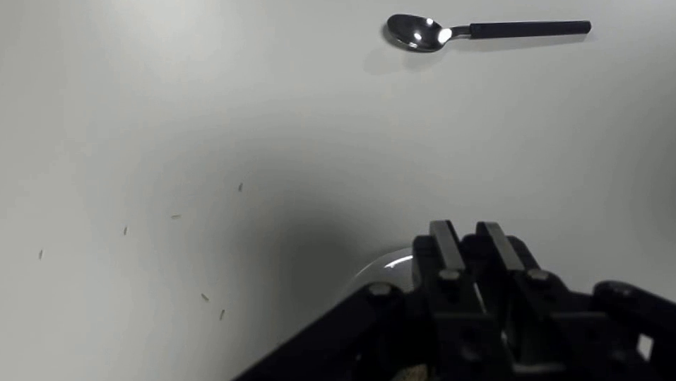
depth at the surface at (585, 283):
34.3 centimeters
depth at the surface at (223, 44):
46.9 centimeters
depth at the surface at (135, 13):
49.4 centimeters
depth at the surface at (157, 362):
34.6 centimeters
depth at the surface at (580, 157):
38.8 centimeters
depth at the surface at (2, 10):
50.7 centimeters
